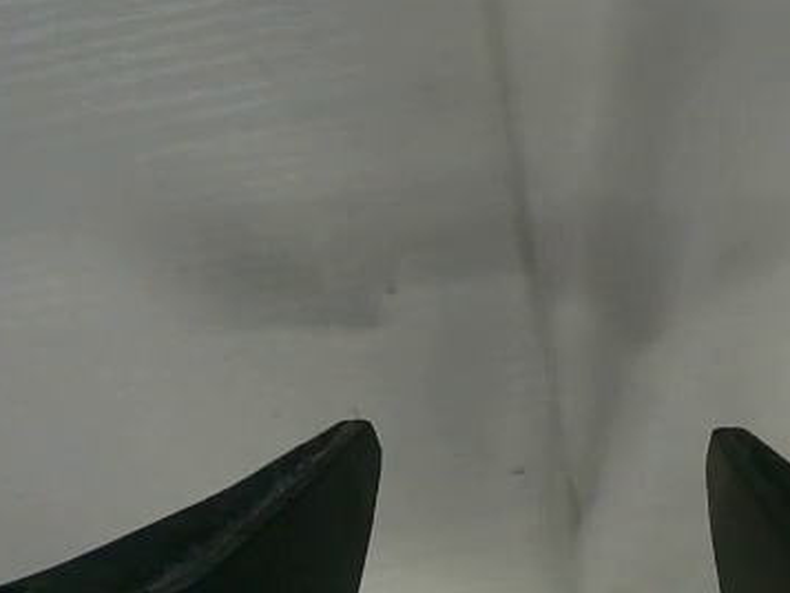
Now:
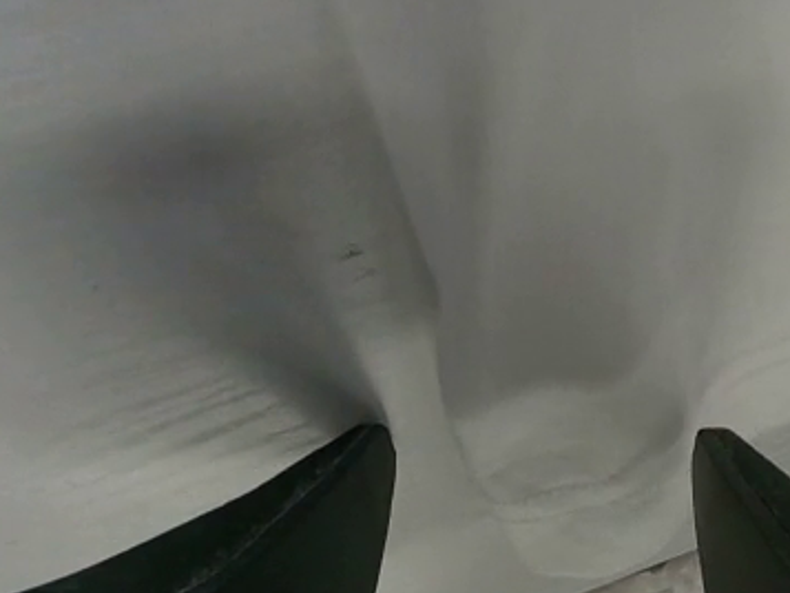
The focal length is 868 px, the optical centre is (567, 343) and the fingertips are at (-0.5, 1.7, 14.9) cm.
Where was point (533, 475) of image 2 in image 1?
out of view
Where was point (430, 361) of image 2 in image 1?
[562, 559]
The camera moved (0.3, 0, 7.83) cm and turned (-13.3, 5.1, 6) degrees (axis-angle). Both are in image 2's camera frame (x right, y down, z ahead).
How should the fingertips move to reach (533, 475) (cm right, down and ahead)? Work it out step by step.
In image 1: out of view, so can't triangulate
Estimated depth ≈ 16.9 cm
Right of the camera = (x − centre x) × depth ÷ focal length = (533 − 567) × 16.9 ÷ 868 = -0.7 cm
Down from the camera = (y − centre y) × depth ÷ focal length = (475 − 343) × 16.9 ÷ 868 = 2.6 cm
Offset = (right, down, depth) − fingertips = (-0.7, 2.6, 16.9) − (-0.5, 1.7, 14.9) = (-0.2, 0.9, 2.0) cm
If I closed now, would that point be between the fingertips? no
